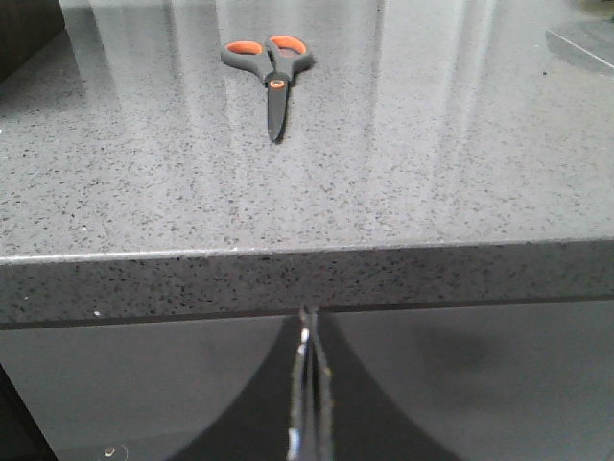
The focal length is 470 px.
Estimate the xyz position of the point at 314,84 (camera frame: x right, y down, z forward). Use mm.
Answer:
(3, -111, 382)

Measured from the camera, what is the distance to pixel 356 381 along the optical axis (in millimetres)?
82

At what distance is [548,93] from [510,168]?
13.4cm

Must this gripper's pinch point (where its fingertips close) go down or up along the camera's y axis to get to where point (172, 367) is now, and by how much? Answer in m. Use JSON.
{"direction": "down", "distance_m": 0.045}

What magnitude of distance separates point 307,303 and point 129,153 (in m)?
0.145

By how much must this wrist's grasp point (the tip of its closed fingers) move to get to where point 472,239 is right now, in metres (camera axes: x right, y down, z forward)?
(0.075, -0.023, 0.103)

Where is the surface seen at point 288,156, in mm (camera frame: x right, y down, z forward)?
(-14, -39, 283)

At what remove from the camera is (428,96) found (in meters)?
0.361

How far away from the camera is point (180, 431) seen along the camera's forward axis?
277 millimetres

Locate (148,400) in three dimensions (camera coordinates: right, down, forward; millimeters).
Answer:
(-89, 98, 260)

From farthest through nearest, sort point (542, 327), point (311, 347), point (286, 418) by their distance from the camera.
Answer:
point (542, 327)
point (311, 347)
point (286, 418)

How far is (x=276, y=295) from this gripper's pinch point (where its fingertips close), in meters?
0.111

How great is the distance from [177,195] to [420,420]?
19.1 centimetres

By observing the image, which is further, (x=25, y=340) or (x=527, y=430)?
(x=527, y=430)

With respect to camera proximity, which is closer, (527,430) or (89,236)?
(89,236)

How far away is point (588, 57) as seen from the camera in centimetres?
44.1

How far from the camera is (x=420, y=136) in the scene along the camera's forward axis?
306 millimetres

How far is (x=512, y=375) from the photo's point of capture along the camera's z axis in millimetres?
265

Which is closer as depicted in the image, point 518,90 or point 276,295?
point 276,295

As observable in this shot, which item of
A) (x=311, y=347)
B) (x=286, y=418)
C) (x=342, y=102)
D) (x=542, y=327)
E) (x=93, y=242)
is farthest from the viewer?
(x=342, y=102)

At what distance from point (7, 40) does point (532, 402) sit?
18.14 inches

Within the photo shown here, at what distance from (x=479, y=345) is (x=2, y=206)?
25.6cm

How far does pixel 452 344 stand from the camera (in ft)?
0.829

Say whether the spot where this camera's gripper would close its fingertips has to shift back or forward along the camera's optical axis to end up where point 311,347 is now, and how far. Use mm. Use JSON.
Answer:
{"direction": "back", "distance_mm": 21}

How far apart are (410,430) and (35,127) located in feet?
1.060

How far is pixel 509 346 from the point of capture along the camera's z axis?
25.5 cm

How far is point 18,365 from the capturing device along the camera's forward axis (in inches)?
9.63
